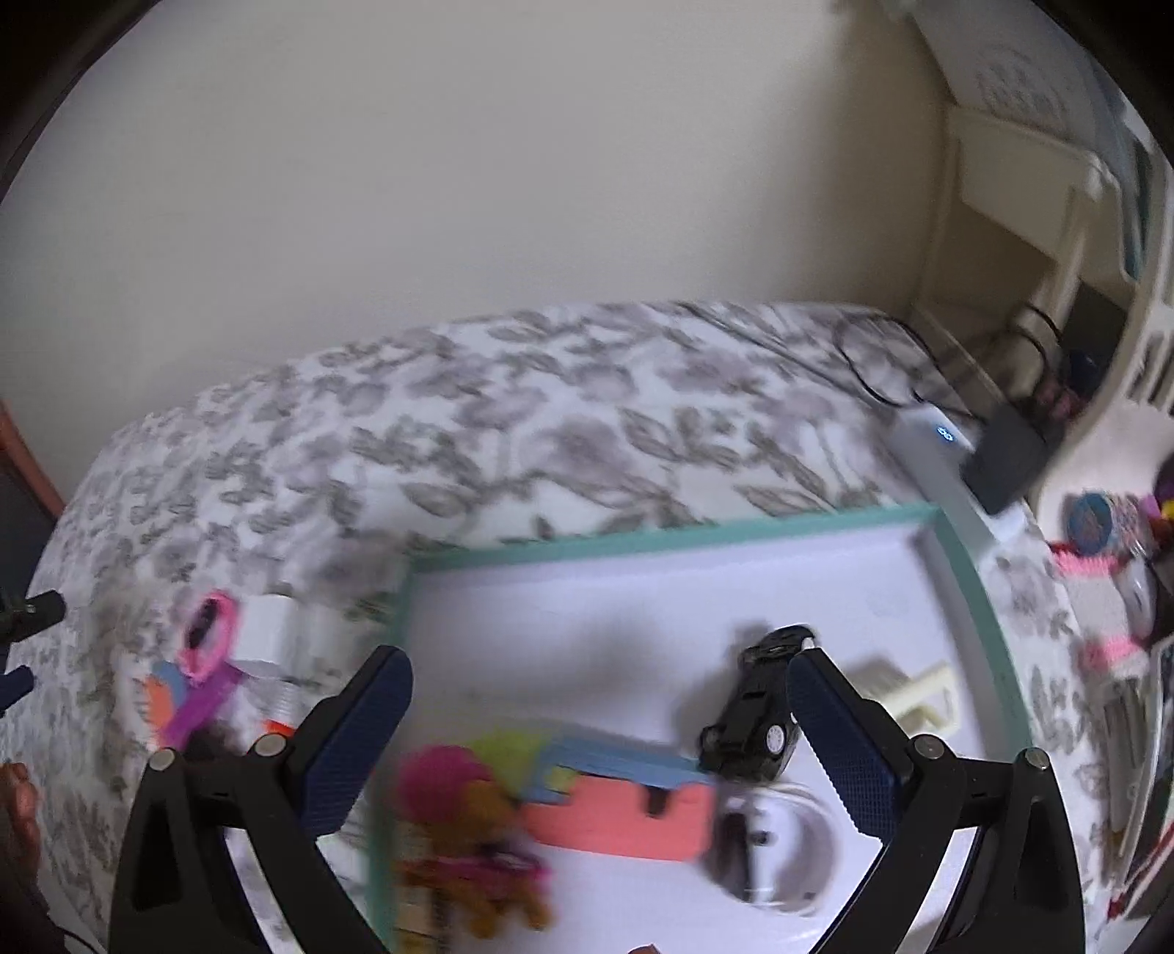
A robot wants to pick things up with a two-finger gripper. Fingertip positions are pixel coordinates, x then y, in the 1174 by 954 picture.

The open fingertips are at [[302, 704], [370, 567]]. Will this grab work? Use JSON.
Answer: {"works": false, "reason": "misses"}

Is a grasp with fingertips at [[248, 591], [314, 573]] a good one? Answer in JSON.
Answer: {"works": false, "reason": "misses"}

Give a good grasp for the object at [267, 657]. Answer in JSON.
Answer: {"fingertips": [[260, 704], [291, 583]]}

